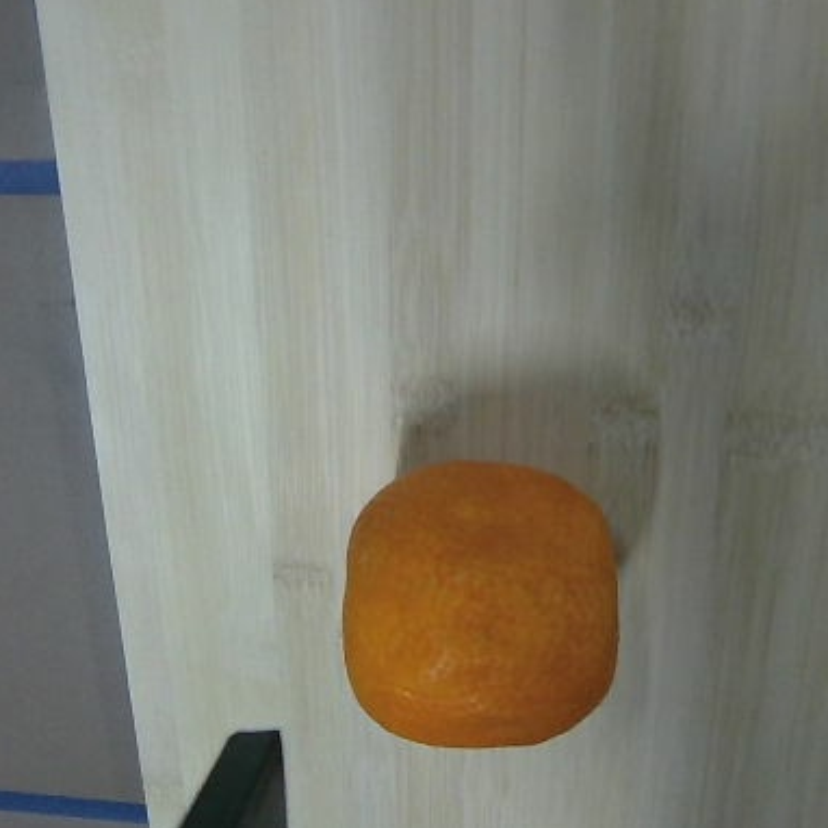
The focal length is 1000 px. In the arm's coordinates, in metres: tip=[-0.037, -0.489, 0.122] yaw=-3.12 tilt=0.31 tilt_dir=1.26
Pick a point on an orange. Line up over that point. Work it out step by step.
Orange: at (482, 586)
Where the gripper would land: (592, 518)
Error right in the picture ≈ -0.022 m
Error up in the picture ≈ -0.004 m
Picture right, in the arm's axes = (cos(yaw), sin(yaw)) = (cos(-3.12), sin(-3.12)) = (-1.000, -0.022)
Picture up, in the arm's axes = (-sin(yaw), cos(yaw)) = (0.022, -1.000)
Move = error right × picture right + error up × picture up = -0.022 × (-1.000, -0.022) + (-0.004) × (0.022, -1.000) = (0.022, 0.004) m
Target = tip + move = (-0.037, -0.489) + (0.022, 0.004) = (-0.015, -0.485) m
Length of the move = √(0.022² + 0.004²) = 0.022 m
Lined up already (within 0.02 m)? 0.022 ≥ 0.02, so no
